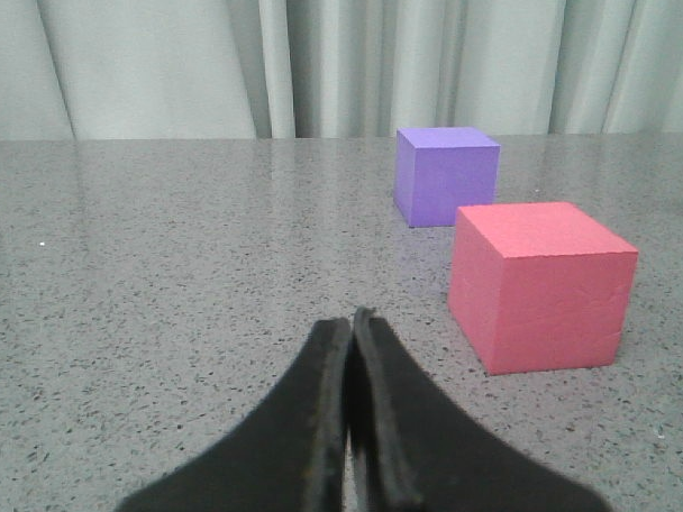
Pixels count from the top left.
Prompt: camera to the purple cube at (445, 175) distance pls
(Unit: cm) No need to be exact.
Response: Approximately 38cm

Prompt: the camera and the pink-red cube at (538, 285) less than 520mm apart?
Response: Yes

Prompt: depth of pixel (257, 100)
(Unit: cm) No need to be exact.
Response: Approximately 63cm

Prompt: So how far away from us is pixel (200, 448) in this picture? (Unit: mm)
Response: Approximately 209mm

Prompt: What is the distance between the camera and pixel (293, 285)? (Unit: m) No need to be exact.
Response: Approximately 0.32m

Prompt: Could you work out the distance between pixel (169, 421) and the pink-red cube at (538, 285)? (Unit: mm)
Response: Approximately 159mm

